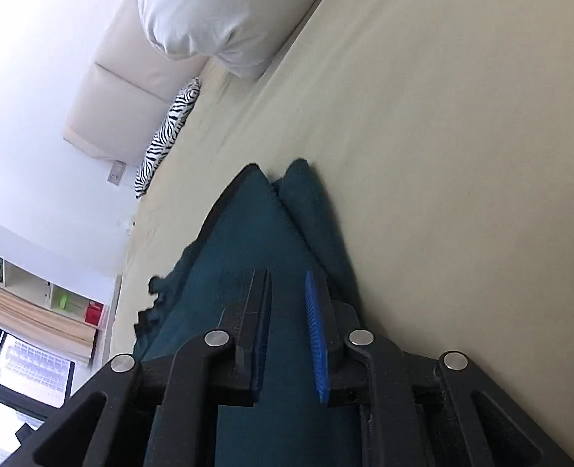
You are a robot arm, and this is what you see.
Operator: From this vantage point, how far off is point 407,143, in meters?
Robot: 0.118 m
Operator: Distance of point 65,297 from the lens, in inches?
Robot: 76.2 in
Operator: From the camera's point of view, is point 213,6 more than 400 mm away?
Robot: No
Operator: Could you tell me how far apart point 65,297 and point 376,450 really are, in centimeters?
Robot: 262.1 cm
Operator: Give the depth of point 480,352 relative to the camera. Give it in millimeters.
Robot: 69 mm
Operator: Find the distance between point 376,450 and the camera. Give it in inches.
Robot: 1.8 in
